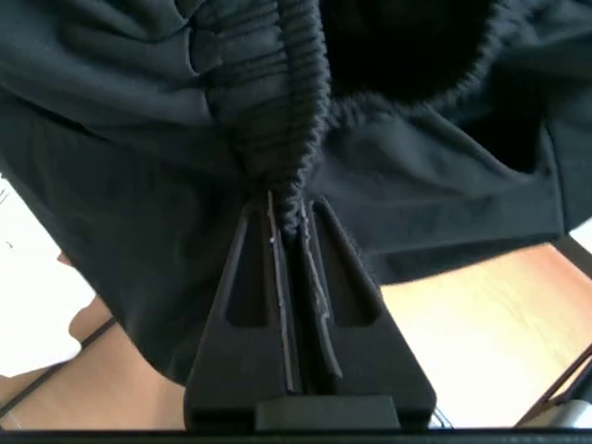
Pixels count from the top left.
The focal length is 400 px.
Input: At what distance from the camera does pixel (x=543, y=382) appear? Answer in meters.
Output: 1.36
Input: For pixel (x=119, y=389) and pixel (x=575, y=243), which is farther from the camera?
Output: pixel (x=575, y=243)
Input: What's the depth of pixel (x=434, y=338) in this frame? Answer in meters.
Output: 1.35
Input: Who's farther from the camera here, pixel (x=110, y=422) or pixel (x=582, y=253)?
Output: pixel (x=582, y=253)
